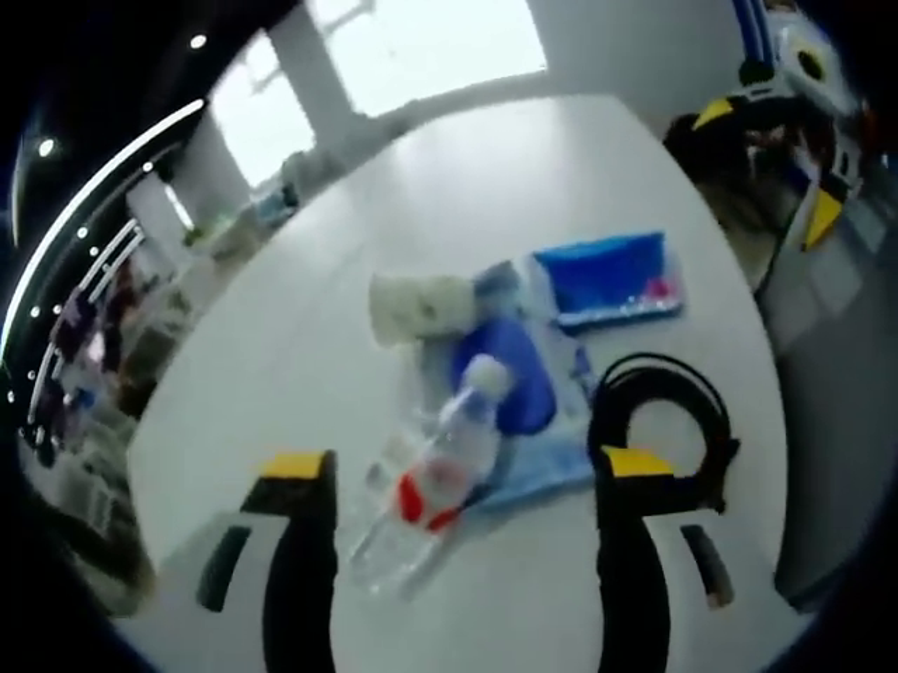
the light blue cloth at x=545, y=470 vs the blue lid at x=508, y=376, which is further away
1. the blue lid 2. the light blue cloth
1
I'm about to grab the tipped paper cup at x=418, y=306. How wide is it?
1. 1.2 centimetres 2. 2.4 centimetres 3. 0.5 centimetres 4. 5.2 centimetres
4
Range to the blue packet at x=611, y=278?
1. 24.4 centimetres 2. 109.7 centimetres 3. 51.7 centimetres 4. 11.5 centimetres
1
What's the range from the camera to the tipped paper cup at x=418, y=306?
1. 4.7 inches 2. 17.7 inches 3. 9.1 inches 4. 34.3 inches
3
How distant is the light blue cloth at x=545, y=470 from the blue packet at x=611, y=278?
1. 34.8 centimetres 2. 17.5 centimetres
2
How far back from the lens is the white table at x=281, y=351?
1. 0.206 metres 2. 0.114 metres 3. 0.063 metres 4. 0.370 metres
4
